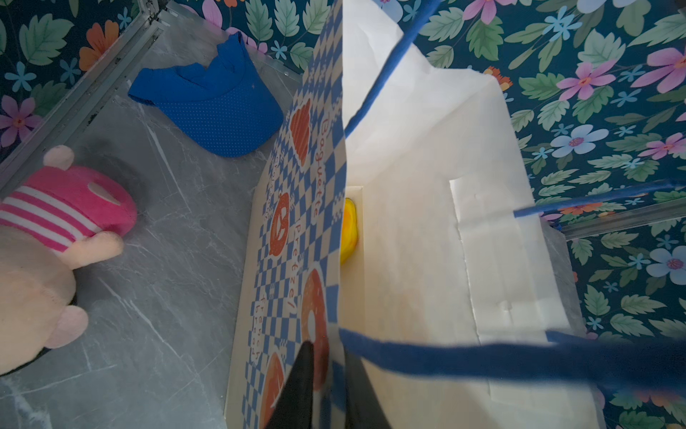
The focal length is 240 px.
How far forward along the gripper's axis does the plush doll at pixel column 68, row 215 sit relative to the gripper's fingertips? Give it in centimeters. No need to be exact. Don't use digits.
Fourteen centimetres
